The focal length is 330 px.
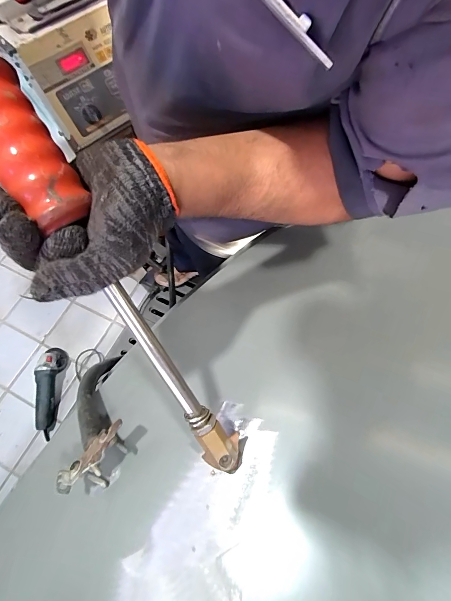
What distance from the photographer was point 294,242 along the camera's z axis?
49.8 cm

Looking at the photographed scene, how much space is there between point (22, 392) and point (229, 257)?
1.115 metres

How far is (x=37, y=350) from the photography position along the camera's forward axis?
1.330m

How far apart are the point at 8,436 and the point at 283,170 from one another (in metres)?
1.365

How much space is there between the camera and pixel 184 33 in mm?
253

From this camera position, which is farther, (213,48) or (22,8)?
(22,8)

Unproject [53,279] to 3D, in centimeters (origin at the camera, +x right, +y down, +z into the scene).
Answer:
(-11.4, -1.4, 21.9)

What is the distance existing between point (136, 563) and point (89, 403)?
166mm

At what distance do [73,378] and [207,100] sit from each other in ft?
4.065

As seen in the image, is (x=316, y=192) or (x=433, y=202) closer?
(x=433, y=202)

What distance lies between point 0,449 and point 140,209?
132.5cm

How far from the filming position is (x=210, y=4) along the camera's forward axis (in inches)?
8.56

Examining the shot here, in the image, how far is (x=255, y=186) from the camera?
0.892ft

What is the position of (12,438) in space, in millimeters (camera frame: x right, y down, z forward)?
(-758, 491, 1178)

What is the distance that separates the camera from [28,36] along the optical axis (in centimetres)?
68.4

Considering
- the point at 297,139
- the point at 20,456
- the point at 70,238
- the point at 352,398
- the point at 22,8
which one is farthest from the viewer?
the point at 20,456

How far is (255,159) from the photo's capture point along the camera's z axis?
27.1cm

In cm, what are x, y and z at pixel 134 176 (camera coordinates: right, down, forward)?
(-6.3, -8.7, 23.2)

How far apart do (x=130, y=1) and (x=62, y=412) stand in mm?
1264

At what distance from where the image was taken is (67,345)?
1.378 m

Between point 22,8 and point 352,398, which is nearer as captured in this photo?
point 352,398

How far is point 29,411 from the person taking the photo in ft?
3.984

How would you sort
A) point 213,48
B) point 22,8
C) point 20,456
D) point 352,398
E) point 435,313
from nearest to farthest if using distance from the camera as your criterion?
point 213,48 → point 435,313 → point 352,398 → point 22,8 → point 20,456
